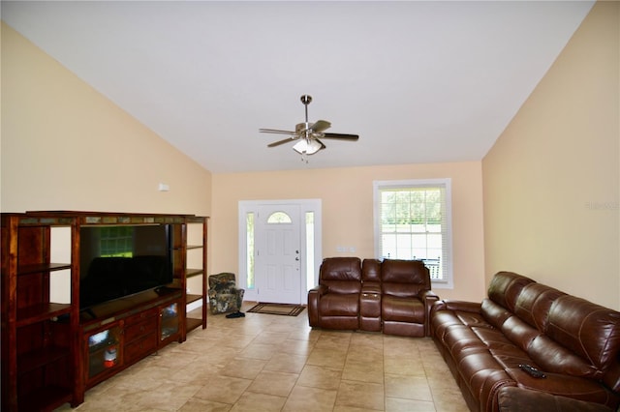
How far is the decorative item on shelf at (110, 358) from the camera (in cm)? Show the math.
Edges: (111, 346), (110, 367)
Physical span: about 21.6 cm
Apparent span = sqrt((111 - 110)^2 + (367 - 346)^2) = 21 px
Focal length: about 300 px
Distance from the camera = focal length * physical span / apparent span = 300 * 21.6 / 21 = 308.6 cm
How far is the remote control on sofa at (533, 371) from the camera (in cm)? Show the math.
Edges: (518, 364), (544, 377)
Physical span: about 20.4 cm
Apparent span = sqrt((544 - 518)^2 + (377 - 364)^2) = 29 px
Distance from the camera = focal length * physical span / apparent span = 300 * 20.4 / 29 = 211.0 cm
